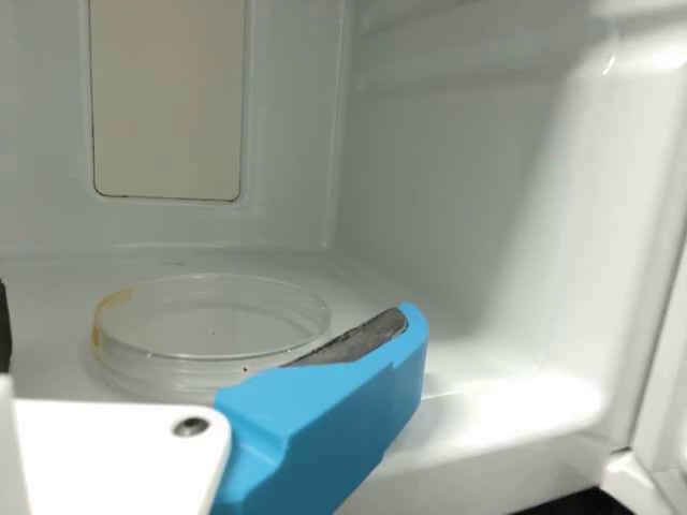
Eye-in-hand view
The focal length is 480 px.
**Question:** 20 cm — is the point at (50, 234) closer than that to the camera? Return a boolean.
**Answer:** false

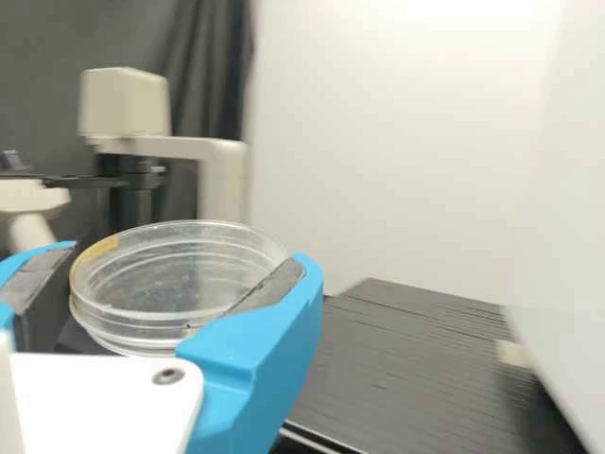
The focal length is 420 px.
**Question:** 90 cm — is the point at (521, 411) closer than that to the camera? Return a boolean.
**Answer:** true

